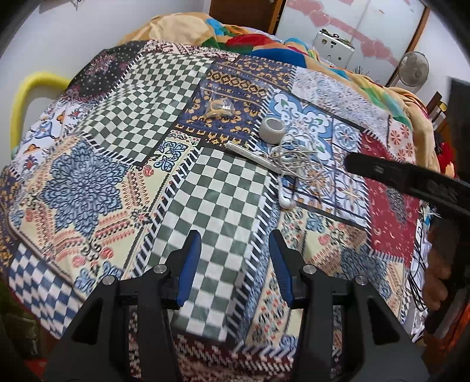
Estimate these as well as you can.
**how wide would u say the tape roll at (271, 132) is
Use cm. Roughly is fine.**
4

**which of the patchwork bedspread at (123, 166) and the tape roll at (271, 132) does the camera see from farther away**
tape roll

